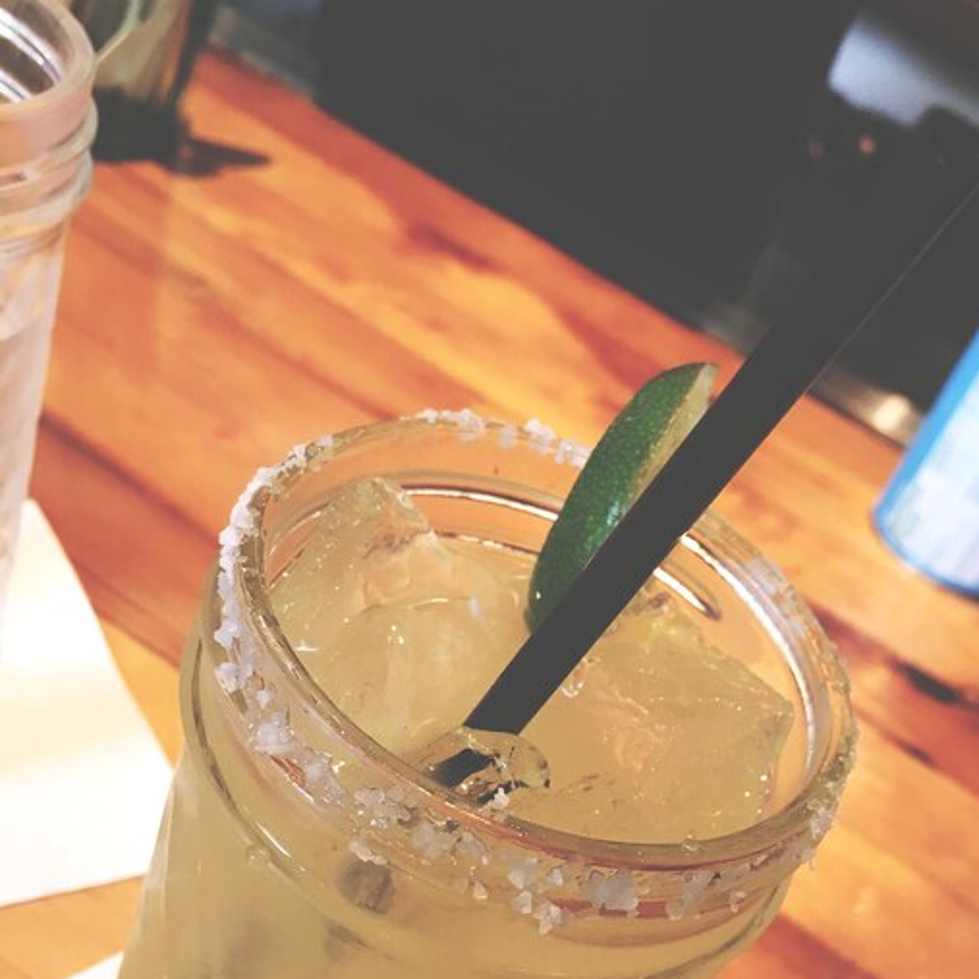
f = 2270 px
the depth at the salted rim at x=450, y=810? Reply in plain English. The camera sees the salted rim at x=450, y=810 at a depth of 9.0 inches.
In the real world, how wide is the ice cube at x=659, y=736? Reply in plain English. The real width of the ice cube at x=659, y=736 is roughly 1.3 inches.
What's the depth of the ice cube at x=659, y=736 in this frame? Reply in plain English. In camera coordinates, the ice cube at x=659, y=736 has a depth of 10.5 inches.
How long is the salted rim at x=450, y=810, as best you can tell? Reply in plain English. The estimated length of the salted rim at x=450, y=810 is 2.7 inches.
